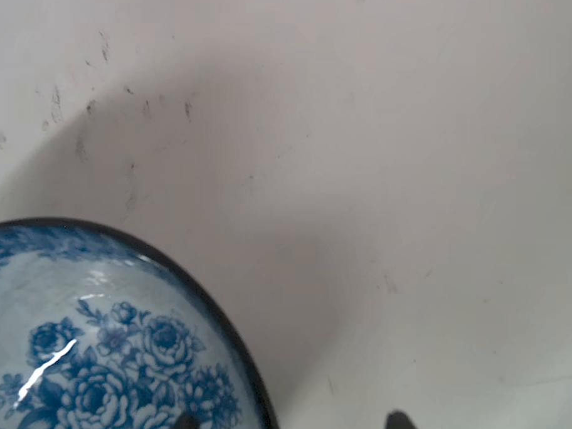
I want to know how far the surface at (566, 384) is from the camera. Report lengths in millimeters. About 125 mm.
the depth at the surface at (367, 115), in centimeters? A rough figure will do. It's roughly 14 cm from the lens.
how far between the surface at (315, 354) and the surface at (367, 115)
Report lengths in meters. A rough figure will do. Best guess: 0.08 m.
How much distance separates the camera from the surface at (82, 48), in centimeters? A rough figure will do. I'd say 17 cm.
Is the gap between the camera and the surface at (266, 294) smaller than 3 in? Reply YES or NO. NO
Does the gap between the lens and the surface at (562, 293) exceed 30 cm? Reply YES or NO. NO
